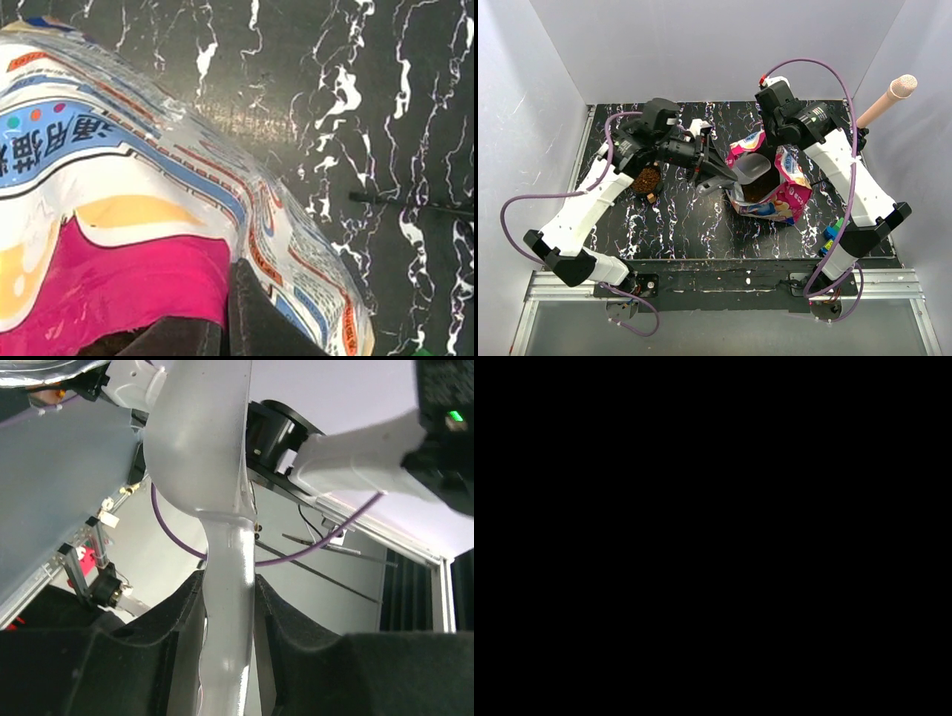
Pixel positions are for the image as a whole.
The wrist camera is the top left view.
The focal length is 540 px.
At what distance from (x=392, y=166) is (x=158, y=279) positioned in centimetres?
39.5

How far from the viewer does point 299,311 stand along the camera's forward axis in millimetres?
178

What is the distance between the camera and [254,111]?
0.458 metres

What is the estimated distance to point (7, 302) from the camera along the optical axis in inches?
5.60

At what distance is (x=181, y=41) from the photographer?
1.458 ft

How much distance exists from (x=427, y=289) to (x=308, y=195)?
0.147m

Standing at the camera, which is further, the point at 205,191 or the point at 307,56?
the point at 307,56

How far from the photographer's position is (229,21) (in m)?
0.451

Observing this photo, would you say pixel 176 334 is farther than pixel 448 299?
No

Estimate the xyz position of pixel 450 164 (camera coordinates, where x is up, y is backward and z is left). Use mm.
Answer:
(12, -494, -195)

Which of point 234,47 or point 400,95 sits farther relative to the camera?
point 400,95

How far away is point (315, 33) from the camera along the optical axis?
0.465 m

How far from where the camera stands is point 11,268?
0.145 m

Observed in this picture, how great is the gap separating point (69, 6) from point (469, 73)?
0.352 meters

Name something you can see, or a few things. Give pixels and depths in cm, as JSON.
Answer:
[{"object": "bag", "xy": [68, 209], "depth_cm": 14.6}]

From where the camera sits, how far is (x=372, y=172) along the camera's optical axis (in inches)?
18.93

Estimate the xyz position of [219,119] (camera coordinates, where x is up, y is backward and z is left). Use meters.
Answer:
(0.049, -0.453, 0.015)

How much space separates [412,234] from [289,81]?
17.9 centimetres
